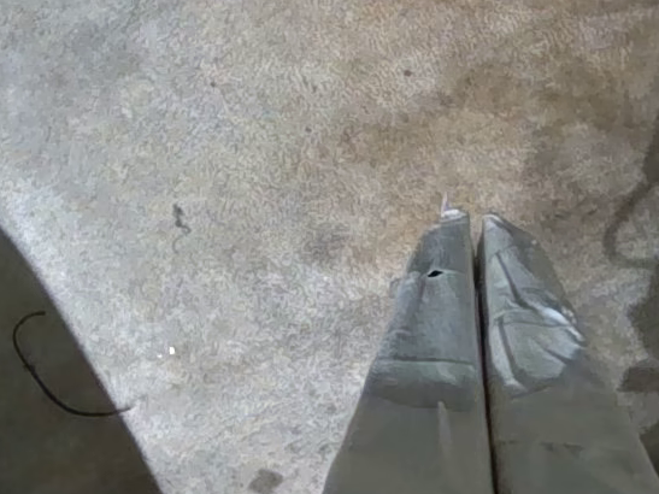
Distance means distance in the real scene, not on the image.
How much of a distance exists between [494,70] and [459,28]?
0.03 m

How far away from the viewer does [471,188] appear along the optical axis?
1.612 ft

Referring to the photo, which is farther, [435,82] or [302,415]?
[302,415]

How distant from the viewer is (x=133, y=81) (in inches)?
19.78

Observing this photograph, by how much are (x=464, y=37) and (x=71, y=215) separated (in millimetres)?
276

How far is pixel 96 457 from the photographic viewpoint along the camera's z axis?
1.818 ft

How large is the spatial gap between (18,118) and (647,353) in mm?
434

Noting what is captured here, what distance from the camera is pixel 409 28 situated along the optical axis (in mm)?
476

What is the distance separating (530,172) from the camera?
487mm

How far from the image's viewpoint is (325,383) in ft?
1.71

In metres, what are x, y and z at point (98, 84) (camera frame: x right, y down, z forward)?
(-0.143, -0.101, 0.506)

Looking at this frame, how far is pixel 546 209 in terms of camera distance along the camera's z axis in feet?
1.61

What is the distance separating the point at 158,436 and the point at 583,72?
0.37 meters

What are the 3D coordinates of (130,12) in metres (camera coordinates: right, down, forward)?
(-0.120, -0.143, 0.495)

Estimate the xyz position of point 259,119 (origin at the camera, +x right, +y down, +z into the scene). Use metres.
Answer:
(-0.042, -0.079, 0.496)

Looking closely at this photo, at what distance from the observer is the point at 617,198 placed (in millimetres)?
482

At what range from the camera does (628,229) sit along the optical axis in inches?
19.06

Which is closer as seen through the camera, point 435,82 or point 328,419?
point 435,82

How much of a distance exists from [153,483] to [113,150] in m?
0.23

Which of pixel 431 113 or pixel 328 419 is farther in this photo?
pixel 328 419

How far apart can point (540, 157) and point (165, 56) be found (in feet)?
0.79
